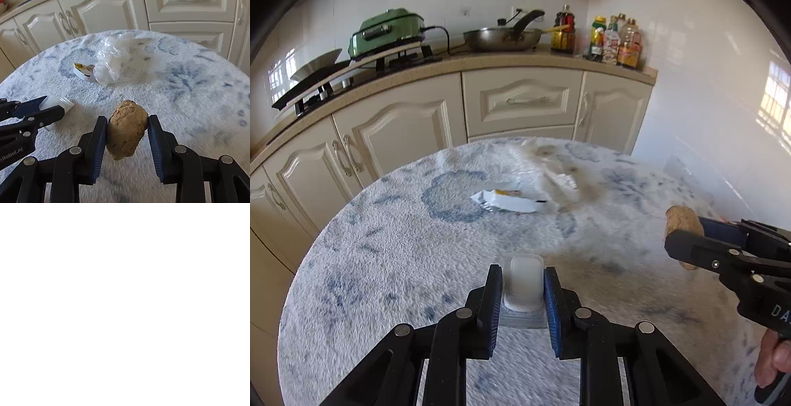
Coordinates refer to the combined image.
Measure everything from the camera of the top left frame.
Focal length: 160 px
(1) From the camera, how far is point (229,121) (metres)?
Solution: Approximately 0.136 metres.
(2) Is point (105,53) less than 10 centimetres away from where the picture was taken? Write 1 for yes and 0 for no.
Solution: 0
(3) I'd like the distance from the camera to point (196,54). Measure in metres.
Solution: Approximately 0.201 metres.
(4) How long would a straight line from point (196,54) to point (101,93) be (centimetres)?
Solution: Approximately 14.3 centimetres.
